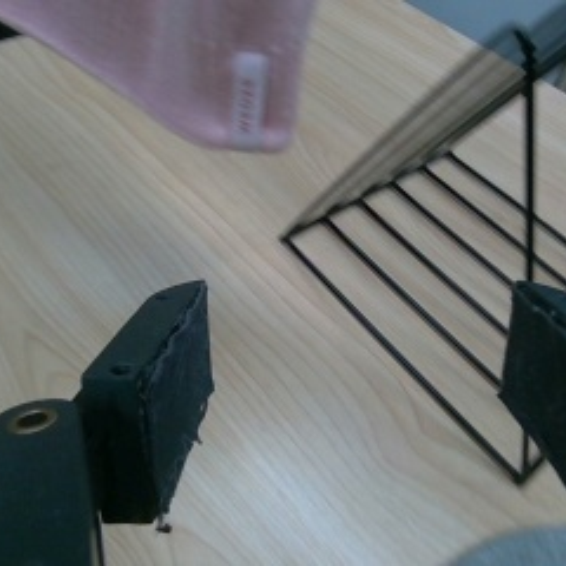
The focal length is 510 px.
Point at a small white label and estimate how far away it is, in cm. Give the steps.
Location: (248, 62)
Edges: (246, 147), (252, 53)
Size in pixels = √((252 − 246)² + (147 − 53)²) = 94 px
True size ≈ 3.3 cm
Depth = focal length × true size ÷ size in pixels = 510 × 3.3 ÷ 94 = 17.9 cm
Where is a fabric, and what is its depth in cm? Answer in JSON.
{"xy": [199, 57], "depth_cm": 18.3}
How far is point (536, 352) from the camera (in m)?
0.088
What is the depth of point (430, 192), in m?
0.366
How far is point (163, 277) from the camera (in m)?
0.300
